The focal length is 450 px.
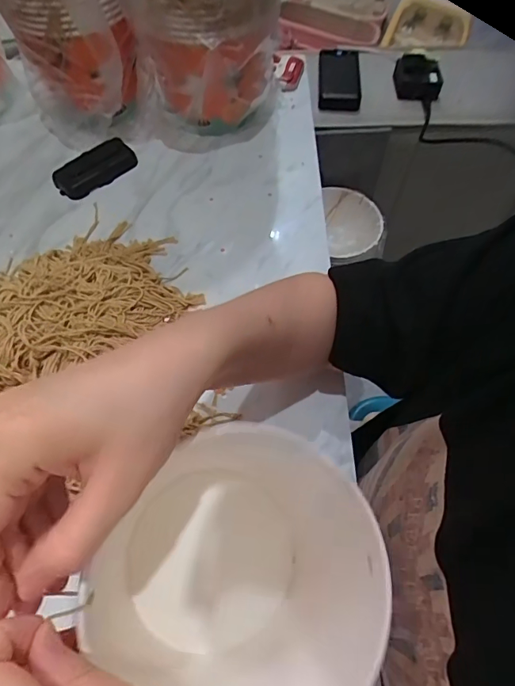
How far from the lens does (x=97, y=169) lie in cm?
56.6

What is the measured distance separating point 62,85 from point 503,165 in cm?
74.6

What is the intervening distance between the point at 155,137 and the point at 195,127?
0.185ft

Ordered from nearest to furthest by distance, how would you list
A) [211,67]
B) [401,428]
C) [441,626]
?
1. [441,626]
2. [401,428]
3. [211,67]

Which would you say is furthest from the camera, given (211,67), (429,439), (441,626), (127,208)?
(127,208)

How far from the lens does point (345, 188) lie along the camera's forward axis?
0.80 metres

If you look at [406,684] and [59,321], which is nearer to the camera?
[406,684]

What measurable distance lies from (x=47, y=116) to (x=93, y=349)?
1.376ft

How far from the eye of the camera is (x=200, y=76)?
0.53m

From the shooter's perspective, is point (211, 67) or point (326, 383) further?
point (211, 67)

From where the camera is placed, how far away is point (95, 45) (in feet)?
1.69

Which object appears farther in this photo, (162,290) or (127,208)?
(127,208)

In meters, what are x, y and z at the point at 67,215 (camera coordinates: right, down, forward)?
(-0.237, -0.159, 0.561)

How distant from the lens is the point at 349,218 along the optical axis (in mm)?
815

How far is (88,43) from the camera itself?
51.5 centimetres

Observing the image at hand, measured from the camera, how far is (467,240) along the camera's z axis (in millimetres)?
334

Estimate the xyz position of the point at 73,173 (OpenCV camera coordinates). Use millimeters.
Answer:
(-231, -213, 563)

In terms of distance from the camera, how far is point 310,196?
56.7 cm

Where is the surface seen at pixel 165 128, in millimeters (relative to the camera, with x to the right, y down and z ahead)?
(-123, -287, 601)

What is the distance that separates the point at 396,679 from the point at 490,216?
2.916 ft

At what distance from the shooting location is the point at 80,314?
41.8 centimetres

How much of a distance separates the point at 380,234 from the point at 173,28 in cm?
43.4

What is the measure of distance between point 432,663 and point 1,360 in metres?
0.38
